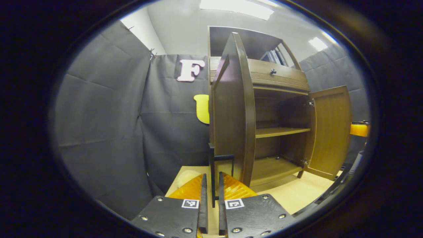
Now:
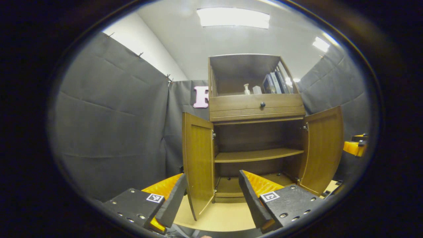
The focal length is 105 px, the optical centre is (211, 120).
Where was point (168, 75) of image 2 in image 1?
[151, 49]
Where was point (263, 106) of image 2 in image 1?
[273, 73]
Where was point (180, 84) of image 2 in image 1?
[164, 58]
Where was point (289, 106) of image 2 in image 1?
[296, 80]
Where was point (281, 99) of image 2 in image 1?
[289, 72]
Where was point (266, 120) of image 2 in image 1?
[277, 89]
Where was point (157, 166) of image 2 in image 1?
[133, 153]
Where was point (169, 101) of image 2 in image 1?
[150, 75]
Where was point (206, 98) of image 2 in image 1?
[192, 72]
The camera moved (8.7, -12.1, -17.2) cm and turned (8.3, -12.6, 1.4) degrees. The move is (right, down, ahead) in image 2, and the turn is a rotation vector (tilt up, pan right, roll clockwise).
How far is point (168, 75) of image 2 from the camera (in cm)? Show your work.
In image 1: (151, 49)
Lens distortion: too large to triangulate
Depth by eye ~ 142.7 cm
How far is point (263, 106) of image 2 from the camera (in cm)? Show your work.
In image 1: (273, 73)
Lens distortion: too large to triangulate
Depth by eye ~ 52.9 cm
